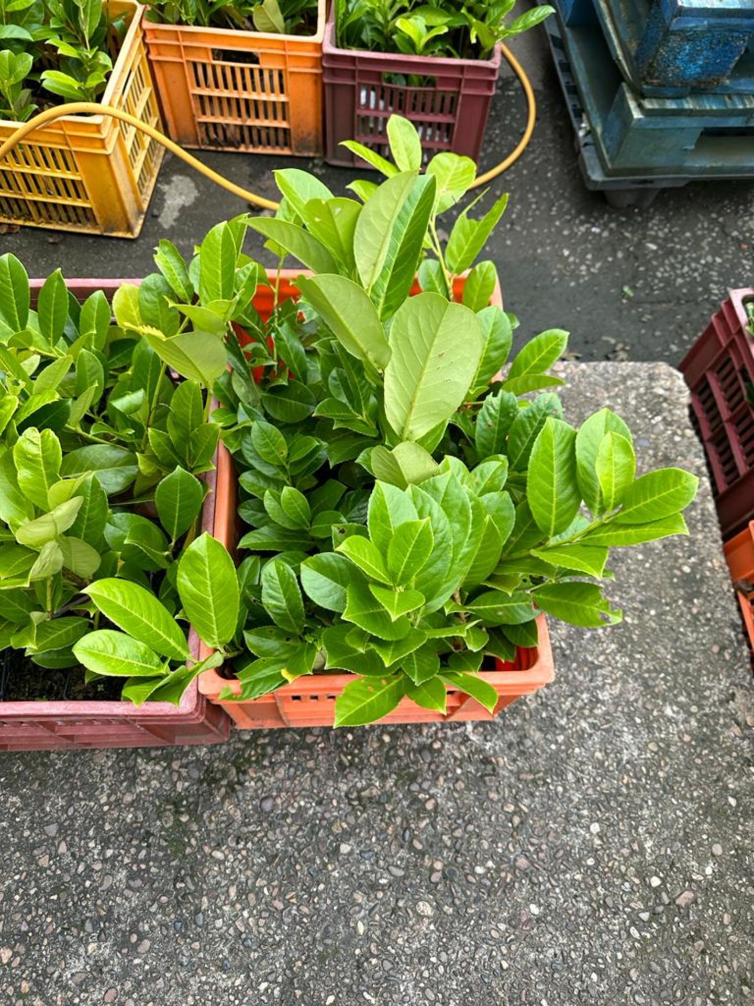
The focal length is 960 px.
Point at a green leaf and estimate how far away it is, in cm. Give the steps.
Location: (429, 363)
Opposite edges: (410, 439), (444, 300)
Apparent size = √((444 - 410)² + (439 - 300)²) = 143 px
Actual size ≈ 12.3 cm
Depth = focal length · actual size / apparent size = 960 · 12.3 / 143 = 82.6 cm
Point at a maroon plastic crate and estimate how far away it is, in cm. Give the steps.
Location: (386, 98)
Opposite edges: (326, 96), (489, 104)
Apparent size = √((489 - 326)² + (104 - 96)²) = 163 px
Actual size ≈ 33.5 cm
Depth = focal length · actual size / apparent size = 960 · 33.5 / 163 = 197.3 cm
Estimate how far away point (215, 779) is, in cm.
133.9
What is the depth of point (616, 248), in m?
2.17
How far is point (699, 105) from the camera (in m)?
1.84
